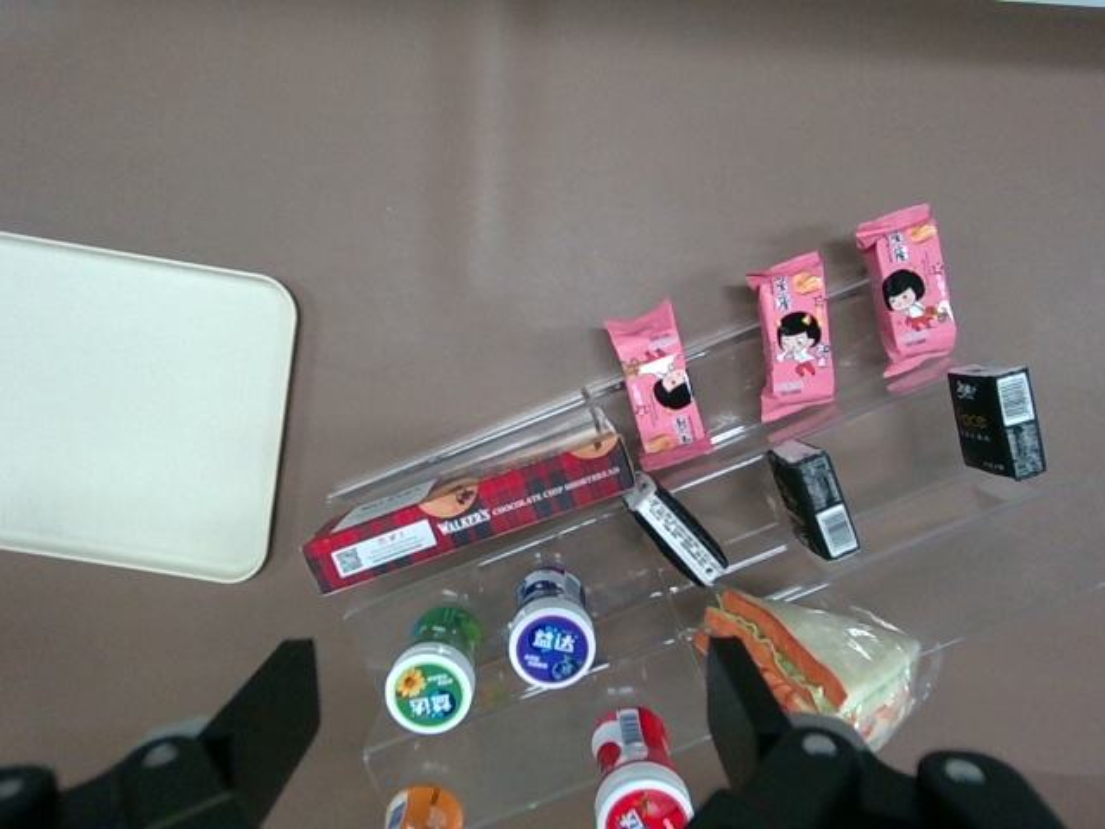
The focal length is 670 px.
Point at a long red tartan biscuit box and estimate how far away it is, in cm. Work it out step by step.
Location: (465, 515)
Edges: (306, 562), (625, 454)
Size in the image = sqrt((625 - 306)^2 + (562 - 454)^2) = 337 px
Actual size ≈ 23.7 cm
Distance = focal length * actual size / size in the image = 670 * 23.7 / 337 = 47.1 cm
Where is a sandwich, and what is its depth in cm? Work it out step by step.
Location: (826, 653)
Edges: (708, 608), (913, 700)
Size in the image = sqrt((913 - 708)^2 + (700 - 608)^2) = 225 px
Actual size ≈ 13.2 cm
Distance = focal length * actual size / size in the image = 670 * 13.2 / 225 = 39.3 cm
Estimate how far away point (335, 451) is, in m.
0.570
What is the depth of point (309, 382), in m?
0.565
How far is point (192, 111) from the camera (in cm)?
54.5
